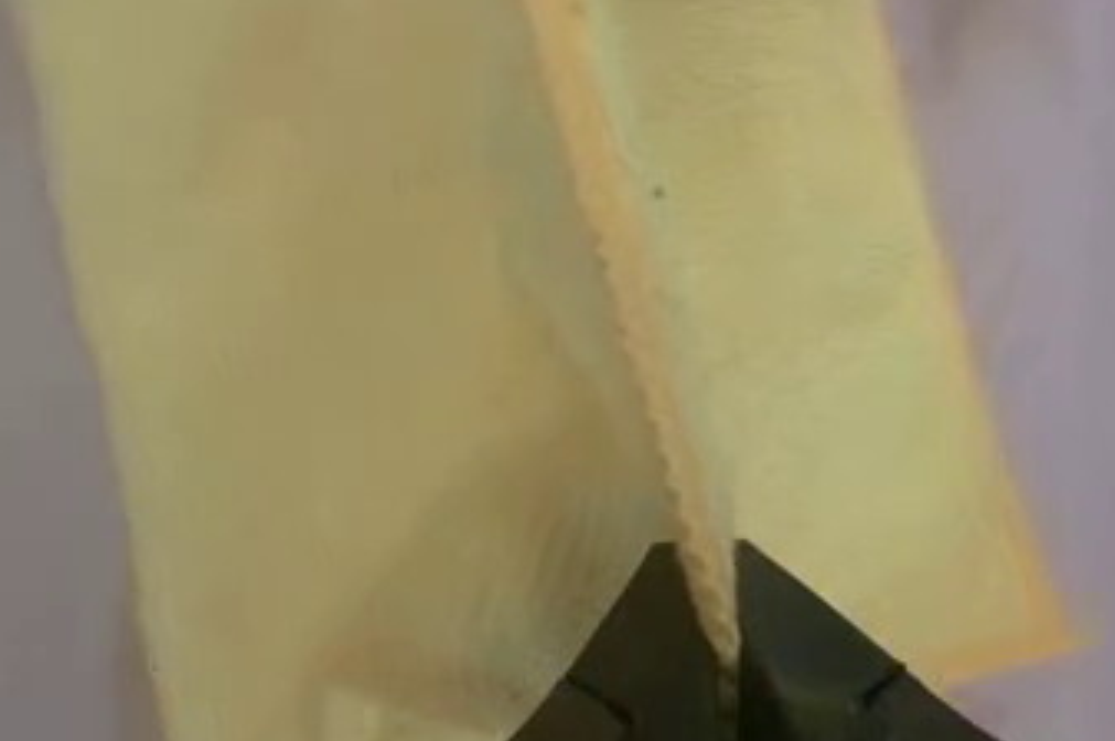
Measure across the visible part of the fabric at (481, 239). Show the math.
Physical size ≈ 15.3 cm
Endpoints: (83, 323), (909, 151)
Size in pixels = √((909 − 83)² + (323 − 151)²) = 844 px
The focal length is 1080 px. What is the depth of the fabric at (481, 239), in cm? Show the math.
Depth = focal length × physical size / size in pixels = 1080 × 15.3 / 844 = 19.6 cm
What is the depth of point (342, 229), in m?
0.177
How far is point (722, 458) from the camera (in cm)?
18.9
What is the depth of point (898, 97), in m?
0.212
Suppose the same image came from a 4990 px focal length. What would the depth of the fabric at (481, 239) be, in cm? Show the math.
Depth = focal length × physical size / size in pixels = 4990 × 15.3 / 844 = 90.5 cm
